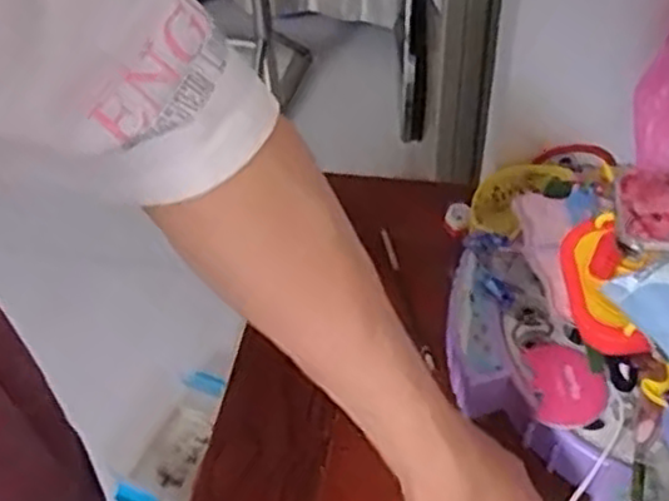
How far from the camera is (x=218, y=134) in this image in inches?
12.27

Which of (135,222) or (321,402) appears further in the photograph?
(135,222)

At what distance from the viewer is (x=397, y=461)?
39.4 cm

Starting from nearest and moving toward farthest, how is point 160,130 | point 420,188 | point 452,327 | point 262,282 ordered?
point 160,130, point 262,282, point 452,327, point 420,188

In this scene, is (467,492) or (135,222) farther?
(135,222)

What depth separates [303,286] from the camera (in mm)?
343

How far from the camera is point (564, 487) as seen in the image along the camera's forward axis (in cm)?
49.4

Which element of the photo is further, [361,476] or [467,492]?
[361,476]

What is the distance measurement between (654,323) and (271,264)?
0.22m

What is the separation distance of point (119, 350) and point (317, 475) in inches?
36.03

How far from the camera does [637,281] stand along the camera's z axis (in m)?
0.45

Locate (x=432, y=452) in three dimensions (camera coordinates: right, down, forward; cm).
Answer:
(4.6, 9.4, 38.2)

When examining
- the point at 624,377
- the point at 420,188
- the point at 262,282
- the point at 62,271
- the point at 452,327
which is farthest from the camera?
the point at 62,271

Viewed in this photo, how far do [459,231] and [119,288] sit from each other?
2.860 ft

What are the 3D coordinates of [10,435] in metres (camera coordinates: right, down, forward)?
(-0.211, 0.121, 0.553)

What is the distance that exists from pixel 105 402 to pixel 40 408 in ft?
2.36

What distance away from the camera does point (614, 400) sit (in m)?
0.48

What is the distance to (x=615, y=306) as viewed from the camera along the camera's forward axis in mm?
452

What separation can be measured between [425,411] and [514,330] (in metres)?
0.17

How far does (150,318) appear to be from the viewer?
4.502ft

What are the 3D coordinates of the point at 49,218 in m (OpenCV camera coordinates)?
(-0.461, -0.052, 1.369)

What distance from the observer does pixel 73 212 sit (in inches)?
54.38

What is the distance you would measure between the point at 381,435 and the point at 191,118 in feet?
0.58
